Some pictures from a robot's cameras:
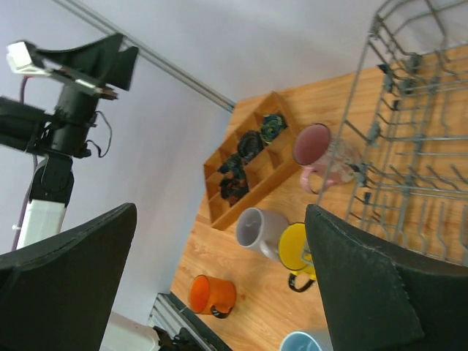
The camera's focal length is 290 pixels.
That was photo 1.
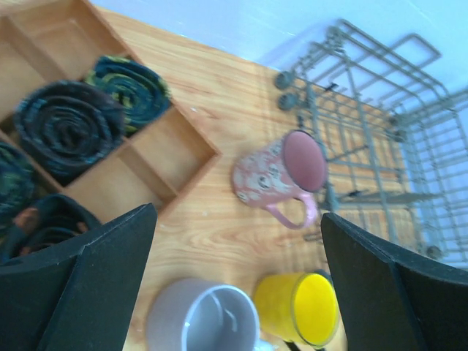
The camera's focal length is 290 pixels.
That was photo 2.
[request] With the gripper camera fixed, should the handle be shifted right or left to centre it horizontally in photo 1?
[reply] left
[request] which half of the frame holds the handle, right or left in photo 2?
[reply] right
